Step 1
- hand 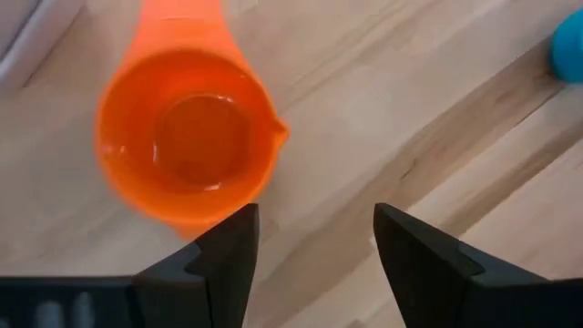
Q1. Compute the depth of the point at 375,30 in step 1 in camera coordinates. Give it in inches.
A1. 7.9 in.

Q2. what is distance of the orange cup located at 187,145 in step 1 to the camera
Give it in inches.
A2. 7.3 in.

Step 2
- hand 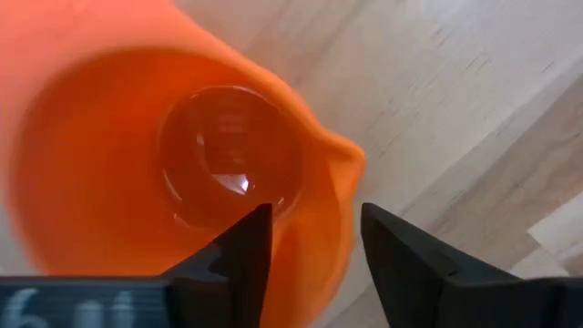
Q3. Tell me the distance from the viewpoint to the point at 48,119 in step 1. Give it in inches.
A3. 6.8 in.

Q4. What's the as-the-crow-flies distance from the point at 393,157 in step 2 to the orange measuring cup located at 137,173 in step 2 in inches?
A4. 3.8 in.

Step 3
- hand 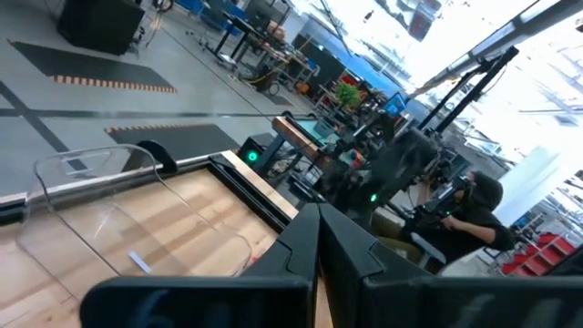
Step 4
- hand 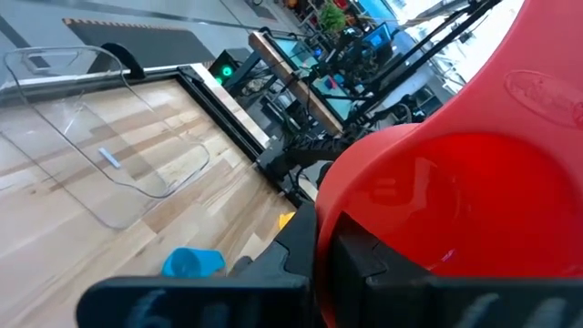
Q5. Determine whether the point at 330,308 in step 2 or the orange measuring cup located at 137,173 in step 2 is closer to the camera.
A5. The orange measuring cup located at 137,173 in step 2.

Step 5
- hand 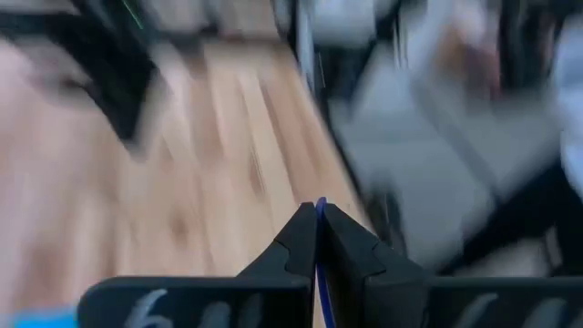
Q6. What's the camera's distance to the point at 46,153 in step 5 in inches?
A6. 14.8 in.

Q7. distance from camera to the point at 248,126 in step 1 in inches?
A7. 7.3 in.

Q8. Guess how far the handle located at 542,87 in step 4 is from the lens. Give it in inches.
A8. 3.3 in.

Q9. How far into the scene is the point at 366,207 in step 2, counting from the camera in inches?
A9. 4.1 in.

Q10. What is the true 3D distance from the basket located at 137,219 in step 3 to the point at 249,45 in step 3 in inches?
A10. 212.3 in.

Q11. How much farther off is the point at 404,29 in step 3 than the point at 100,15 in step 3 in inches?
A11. 69.3 in.

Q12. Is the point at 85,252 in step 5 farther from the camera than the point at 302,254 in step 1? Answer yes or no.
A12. Yes.

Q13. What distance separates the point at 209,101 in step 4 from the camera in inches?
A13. 31.8 in.

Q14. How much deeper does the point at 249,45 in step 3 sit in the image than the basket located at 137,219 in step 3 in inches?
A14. 191.1 in.

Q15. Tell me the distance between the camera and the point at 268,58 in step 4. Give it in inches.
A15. 67.5 in.

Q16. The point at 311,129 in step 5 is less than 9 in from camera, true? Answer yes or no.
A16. No.

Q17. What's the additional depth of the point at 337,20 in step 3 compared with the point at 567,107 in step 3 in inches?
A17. 39.8 in.

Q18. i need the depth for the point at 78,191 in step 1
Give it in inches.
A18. 7.1 in.

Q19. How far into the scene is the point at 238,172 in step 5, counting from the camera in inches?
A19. 16.7 in.

